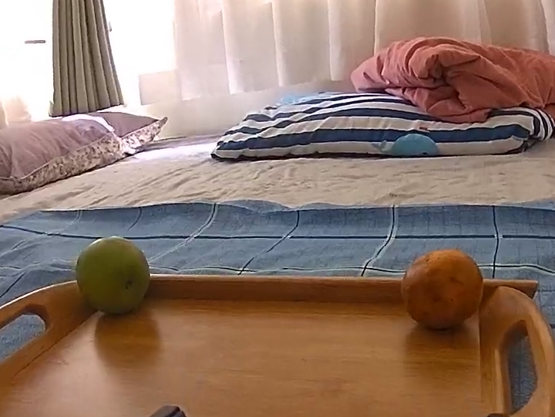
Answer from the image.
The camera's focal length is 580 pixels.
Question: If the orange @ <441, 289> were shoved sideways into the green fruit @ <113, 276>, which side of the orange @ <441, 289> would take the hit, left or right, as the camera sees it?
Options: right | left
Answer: left

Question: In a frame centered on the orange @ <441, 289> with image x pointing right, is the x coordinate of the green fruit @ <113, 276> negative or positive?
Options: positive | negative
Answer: negative

